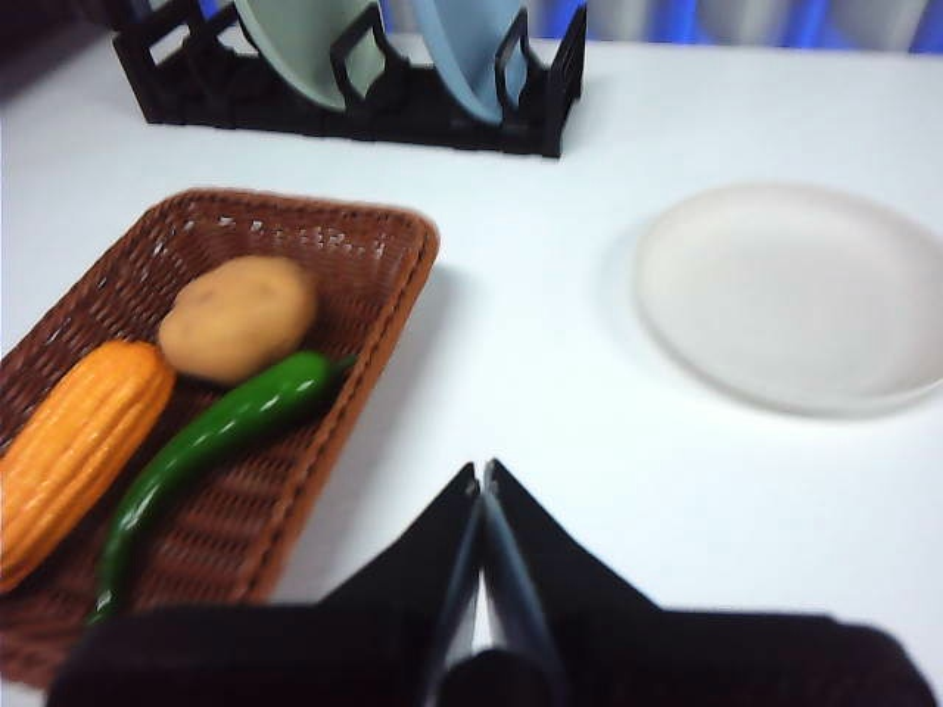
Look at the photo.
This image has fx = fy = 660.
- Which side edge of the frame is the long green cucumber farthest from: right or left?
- Right.
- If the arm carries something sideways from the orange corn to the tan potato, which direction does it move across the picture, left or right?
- Right.
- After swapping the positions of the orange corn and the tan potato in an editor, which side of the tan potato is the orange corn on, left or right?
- Right.
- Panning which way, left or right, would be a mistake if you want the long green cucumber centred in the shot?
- Right.
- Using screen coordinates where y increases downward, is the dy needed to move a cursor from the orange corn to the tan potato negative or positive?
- Negative.
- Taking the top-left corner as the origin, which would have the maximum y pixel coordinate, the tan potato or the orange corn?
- The orange corn.
